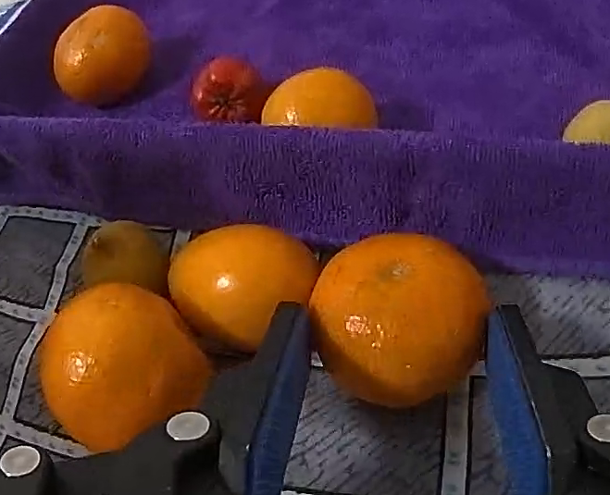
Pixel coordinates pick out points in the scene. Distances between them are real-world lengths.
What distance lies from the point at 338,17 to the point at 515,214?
13.3 cm

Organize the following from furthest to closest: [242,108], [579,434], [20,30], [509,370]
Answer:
1. [20,30]
2. [242,108]
3. [509,370]
4. [579,434]

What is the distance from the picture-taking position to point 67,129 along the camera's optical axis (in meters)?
0.165

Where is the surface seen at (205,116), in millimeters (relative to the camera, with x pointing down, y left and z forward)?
(-43, 34, 185)

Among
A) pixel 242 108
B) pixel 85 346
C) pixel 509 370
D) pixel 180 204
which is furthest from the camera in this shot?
pixel 242 108

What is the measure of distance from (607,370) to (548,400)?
0.170 ft

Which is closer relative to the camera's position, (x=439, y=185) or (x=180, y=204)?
(x=439, y=185)

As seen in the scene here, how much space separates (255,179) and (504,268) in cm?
6.8

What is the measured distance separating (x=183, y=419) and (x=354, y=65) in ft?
0.500

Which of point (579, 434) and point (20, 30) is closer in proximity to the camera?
point (579, 434)

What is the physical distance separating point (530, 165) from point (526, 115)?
5.6 cm

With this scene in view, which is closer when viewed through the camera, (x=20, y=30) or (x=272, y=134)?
(x=272, y=134)

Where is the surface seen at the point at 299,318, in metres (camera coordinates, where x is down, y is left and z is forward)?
(0.014, 0.001, 0.114)

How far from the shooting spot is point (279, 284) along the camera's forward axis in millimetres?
131

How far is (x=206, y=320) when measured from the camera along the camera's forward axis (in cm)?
13.2

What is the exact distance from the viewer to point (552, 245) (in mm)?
131

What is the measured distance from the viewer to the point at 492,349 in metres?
0.108

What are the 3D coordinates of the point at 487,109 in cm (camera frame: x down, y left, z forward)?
(-4.4, -5.8, 17.3)

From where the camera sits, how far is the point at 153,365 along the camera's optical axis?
0.390 feet

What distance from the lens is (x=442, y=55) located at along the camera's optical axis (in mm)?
194

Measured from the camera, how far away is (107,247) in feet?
0.494

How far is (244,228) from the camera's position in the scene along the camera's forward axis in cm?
14.3

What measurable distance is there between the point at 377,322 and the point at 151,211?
0.092m
